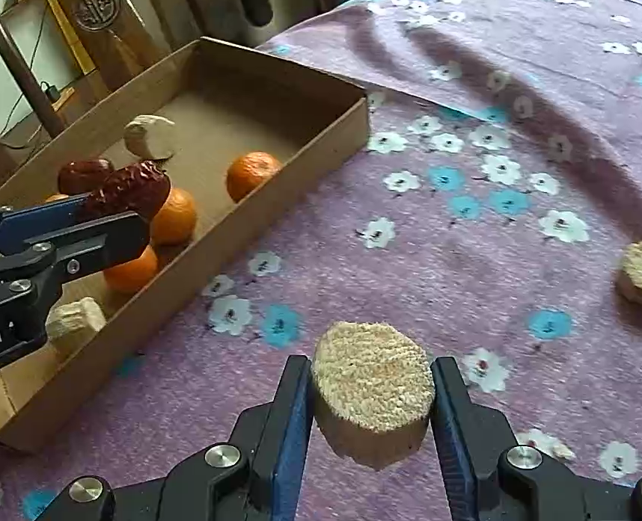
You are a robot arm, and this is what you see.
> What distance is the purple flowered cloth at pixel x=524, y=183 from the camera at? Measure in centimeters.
24.7 cm
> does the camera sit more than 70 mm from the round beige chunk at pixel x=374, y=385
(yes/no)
Yes
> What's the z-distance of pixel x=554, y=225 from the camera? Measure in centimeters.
22.4 cm
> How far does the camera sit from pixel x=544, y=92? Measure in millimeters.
261 mm
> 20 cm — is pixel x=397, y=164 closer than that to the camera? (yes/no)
No
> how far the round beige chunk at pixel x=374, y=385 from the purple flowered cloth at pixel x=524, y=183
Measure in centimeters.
19.0 cm
